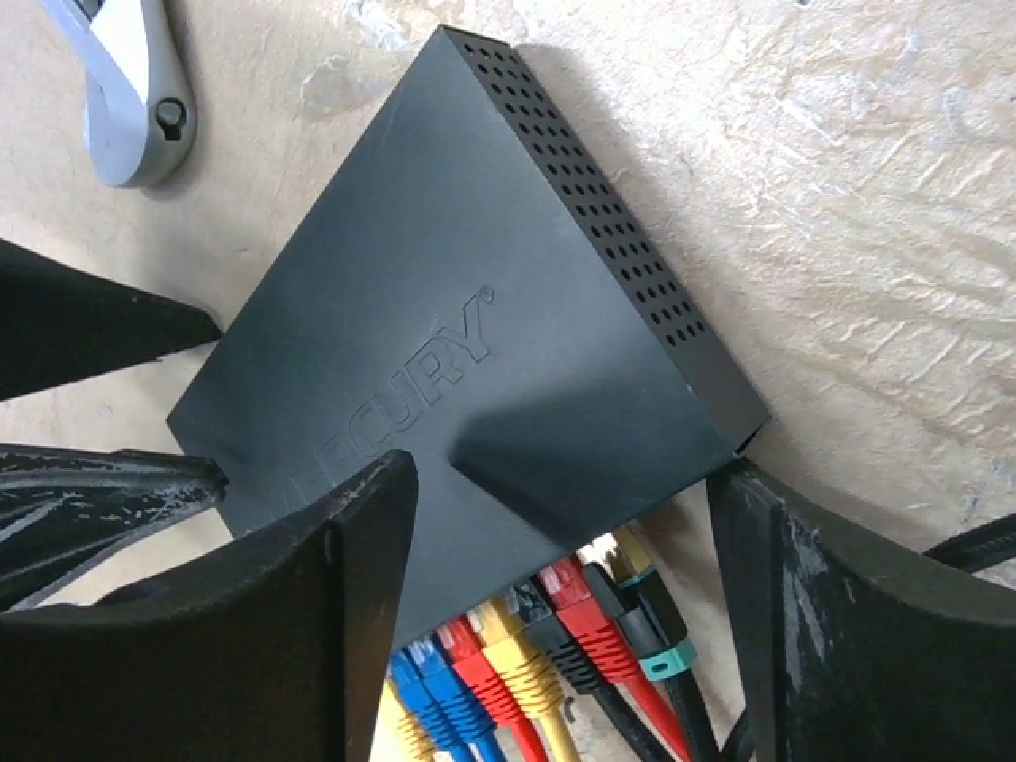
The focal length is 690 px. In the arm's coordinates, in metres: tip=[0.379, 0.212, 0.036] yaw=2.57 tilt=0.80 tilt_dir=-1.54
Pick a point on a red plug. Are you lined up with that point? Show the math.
Red plug: at (591, 626)
Going straight down, the gripper lands at: (559, 512)
Offset right in the picture ~ 0.006 m
Offset up in the picture ~ -0.027 m
Picture right, in the arm's axes = (cos(yaw), sin(yaw)) = (cos(2.57), sin(2.57)) = (-0.841, 0.541)
Picture up, in the arm's axes = (-sin(yaw), cos(yaw)) = (-0.541, -0.841)
Move = offset right * picture right + offset up * picture up = 0.006 * (-0.841, 0.541) + (-0.027) * (-0.541, -0.841) = (0.010, 0.026) m
Goal = tip + move = (0.379, 0.212) + (0.010, 0.026) = (0.389, 0.238) m
Length of the move = sqrt(0.010**2 + 0.026**2) = 0.028 m
Lined up (within 0.02 m)? 0.028 >= 0.02, so no
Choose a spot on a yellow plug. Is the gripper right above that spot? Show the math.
Yellow plug: at (515, 658)
Going straight down, the gripper lands at: (559, 512)
Offset right in the picture ~ -0.017 m
Offset up in the picture ~ -0.043 m
Picture right, in the arm's axes = (cos(yaw), sin(yaw)) = (cos(2.57), sin(2.57)) = (-0.841, 0.541)
Picture up, in the arm's axes = (-sin(yaw), cos(yaw)) = (-0.541, -0.841)
Move = offset right * picture right + offset up * picture up = -0.017 * (-0.841, 0.541) + (-0.043) * (-0.541, -0.841) = (0.038, 0.027) m
Goal = tip + move = (0.379, 0.212) + (0.038, 0.027) = (0.417, 0.239) m
Length of the move = sqrt(0.038**2 + 0.027**2) = 0.047 m
Lined up (within 0.02 m)? 0.047 >= 0.02, so no
